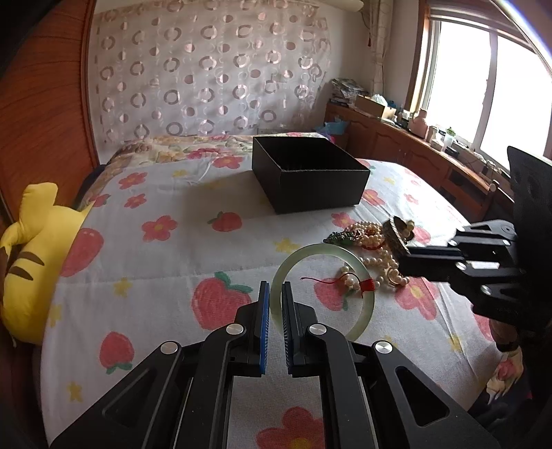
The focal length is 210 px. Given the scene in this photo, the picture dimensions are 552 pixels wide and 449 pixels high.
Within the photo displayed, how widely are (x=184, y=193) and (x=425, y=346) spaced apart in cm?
33.0

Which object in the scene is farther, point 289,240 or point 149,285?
point 289,240

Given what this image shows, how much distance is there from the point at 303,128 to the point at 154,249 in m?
2.226

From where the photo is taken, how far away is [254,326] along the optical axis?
3.33 inches

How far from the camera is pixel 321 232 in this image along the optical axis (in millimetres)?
235

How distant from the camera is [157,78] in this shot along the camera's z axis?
4.117ft

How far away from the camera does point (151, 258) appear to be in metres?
0.180

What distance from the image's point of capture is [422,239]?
0.815 feet

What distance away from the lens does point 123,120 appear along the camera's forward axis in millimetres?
1366

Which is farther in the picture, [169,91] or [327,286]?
[169,91]

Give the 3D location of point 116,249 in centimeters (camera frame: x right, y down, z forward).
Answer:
(-17.0, 1.6, 18.0)

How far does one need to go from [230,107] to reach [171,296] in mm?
2032

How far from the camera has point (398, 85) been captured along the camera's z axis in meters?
1.416

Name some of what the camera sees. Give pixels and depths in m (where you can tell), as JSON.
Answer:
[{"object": "bedspread", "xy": [165, 249], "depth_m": 0.191}, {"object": "bangle", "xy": [322, 290]}, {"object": "box", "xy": [310, 176], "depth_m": 0.225}]

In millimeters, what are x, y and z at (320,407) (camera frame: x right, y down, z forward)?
(30, 114, 104)

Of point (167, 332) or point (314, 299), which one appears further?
point (314, 299)

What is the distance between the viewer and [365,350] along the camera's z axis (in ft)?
0.233

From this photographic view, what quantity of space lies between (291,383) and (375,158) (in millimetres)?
1809
